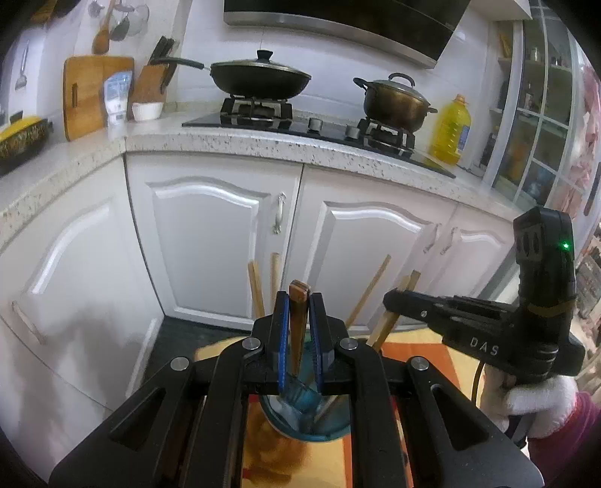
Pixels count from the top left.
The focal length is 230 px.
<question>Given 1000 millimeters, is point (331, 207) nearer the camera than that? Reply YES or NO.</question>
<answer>YES.</answer>
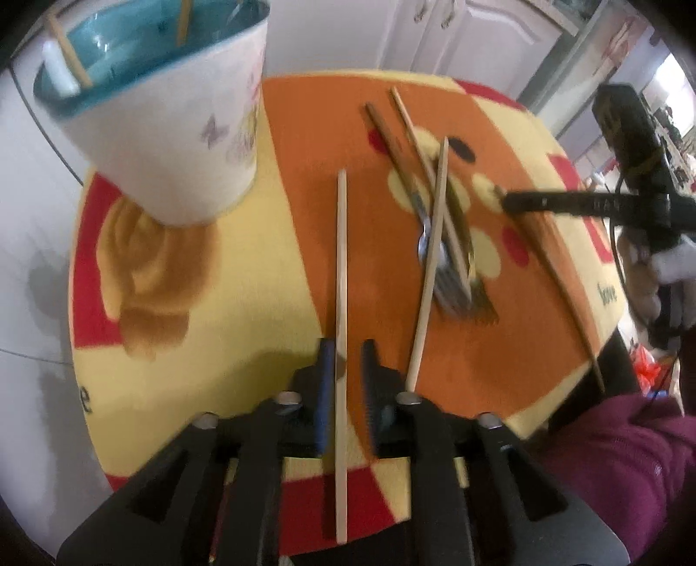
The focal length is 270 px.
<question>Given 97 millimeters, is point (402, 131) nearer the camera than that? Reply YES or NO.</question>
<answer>NO.</answer>
